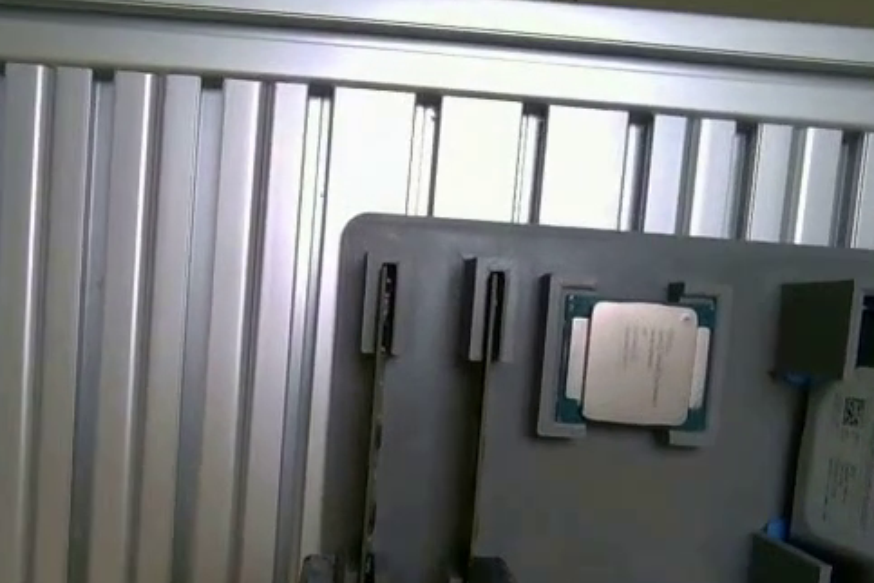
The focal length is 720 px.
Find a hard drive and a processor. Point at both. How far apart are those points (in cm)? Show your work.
Hard drive: at (873, 475), depth ≈ 22.2 cm
Processor: at (637, 366), depth ≈ 24.7 cm
Difference across the image ≈ 7.3 cm
Depth difference = 24.7 − 22.2 = 2.5 cm
Total distance = √(difference across the image² + depth difference²) = √(7.3² + 2.5²) = 7.7 cm
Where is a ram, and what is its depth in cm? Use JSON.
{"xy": [379, 455], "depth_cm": 26.0}
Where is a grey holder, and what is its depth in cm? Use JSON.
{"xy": [583, 529], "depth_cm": 26.3}
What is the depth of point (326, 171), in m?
0.265
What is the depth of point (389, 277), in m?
0.242
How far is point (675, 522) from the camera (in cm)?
26.4
